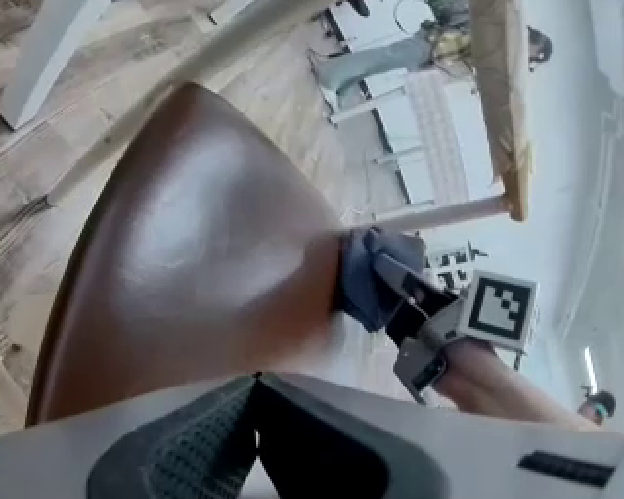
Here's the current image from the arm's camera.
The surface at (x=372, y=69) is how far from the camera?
1.75 m

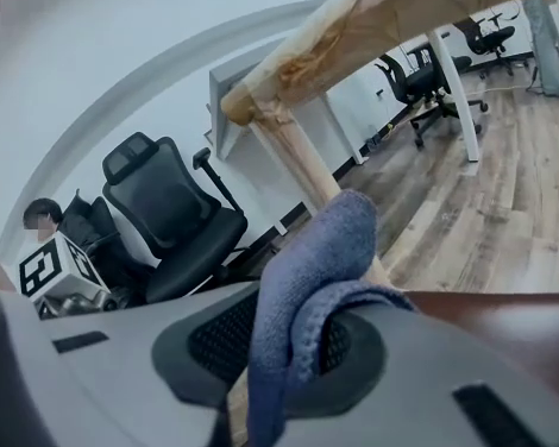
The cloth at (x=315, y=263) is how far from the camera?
0.08 m

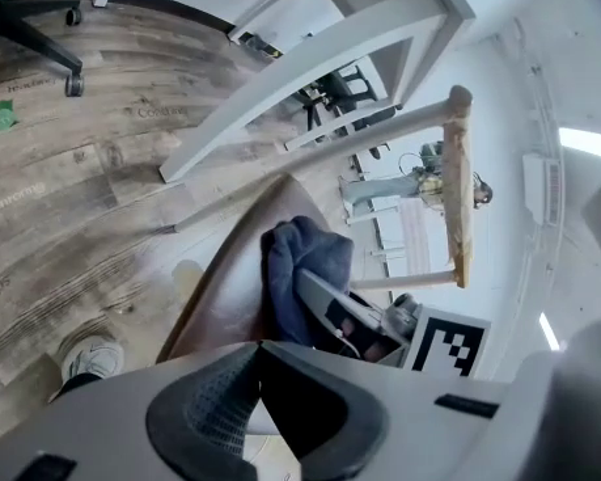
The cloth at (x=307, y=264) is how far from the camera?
0.22 m

